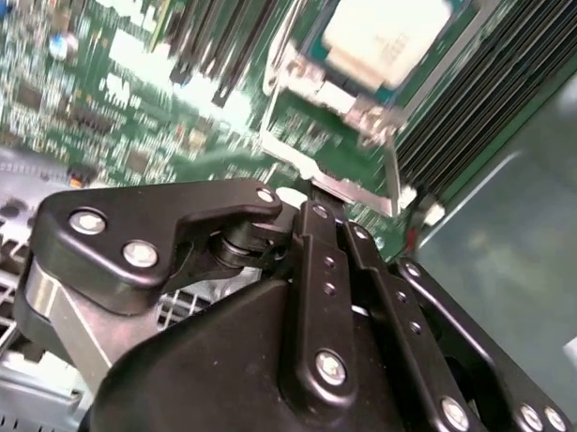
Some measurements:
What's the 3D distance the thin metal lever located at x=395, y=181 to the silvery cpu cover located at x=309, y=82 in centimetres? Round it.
Straight line: 7 centimeters.
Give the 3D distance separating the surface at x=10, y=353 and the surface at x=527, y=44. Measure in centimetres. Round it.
I'd say 28 centimeters.
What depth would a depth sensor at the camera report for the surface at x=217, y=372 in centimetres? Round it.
Roughly 6 centimeters from the viewpoint.
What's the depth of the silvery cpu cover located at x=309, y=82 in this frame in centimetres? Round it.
It's about 17 centimeters away.
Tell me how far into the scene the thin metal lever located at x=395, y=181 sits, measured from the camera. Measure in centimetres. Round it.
It's 19 centimeters away.
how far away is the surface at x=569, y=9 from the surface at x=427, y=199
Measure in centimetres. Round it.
approx 10 centimeters
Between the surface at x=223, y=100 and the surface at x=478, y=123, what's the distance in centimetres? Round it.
Estimated: 13 centimeters.
